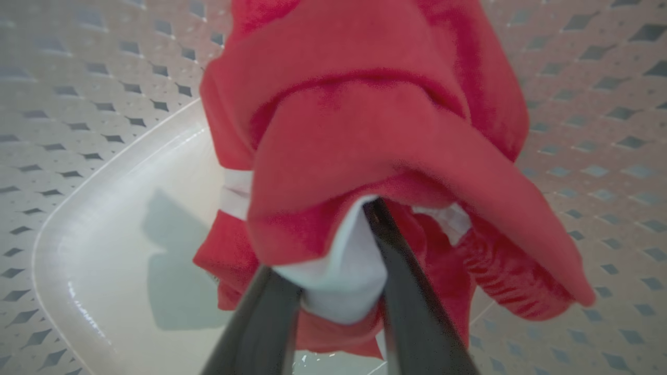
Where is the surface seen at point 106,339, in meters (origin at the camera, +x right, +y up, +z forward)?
(-0.120, -0.085, 0.127)

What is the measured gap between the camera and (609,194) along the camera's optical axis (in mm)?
108

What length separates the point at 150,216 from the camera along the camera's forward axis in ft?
0.432

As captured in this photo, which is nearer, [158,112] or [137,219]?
[158,112]

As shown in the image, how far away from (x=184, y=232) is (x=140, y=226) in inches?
0.84

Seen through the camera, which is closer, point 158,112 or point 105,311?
point 158,112

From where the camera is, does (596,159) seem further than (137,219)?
No

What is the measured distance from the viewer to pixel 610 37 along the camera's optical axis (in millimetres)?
78

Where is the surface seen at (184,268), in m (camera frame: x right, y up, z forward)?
(-0.084, -0.051, 0.142)

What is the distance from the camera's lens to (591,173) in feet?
0.365

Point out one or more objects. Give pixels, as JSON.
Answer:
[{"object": "red garment", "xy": [364, 130]}]

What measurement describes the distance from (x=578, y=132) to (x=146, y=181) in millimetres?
202

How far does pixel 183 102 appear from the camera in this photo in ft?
0.351

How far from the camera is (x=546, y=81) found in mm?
105

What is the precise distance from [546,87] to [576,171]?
0.144 ft

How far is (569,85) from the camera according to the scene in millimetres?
99

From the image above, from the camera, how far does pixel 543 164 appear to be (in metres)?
0.128

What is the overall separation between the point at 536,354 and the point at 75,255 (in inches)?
9.59
